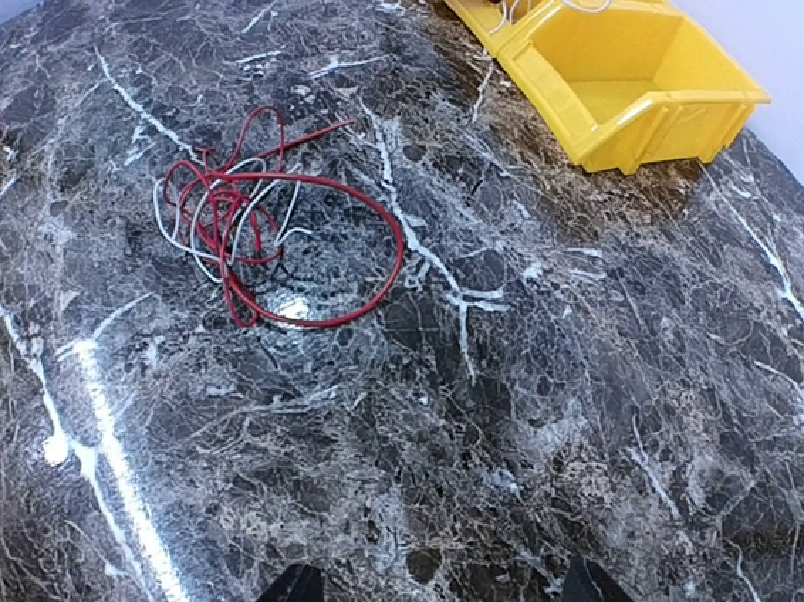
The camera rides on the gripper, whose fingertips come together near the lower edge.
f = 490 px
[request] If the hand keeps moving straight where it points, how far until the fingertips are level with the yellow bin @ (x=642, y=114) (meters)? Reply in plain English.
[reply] Around 0.227 meters to go.
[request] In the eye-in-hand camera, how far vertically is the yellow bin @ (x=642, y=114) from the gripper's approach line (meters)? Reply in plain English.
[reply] 0.101 meters up.
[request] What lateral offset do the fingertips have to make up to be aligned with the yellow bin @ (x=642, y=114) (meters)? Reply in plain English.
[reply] Roughly 0.120 meters to the right for the yellow bin @ (x=642, y=114).
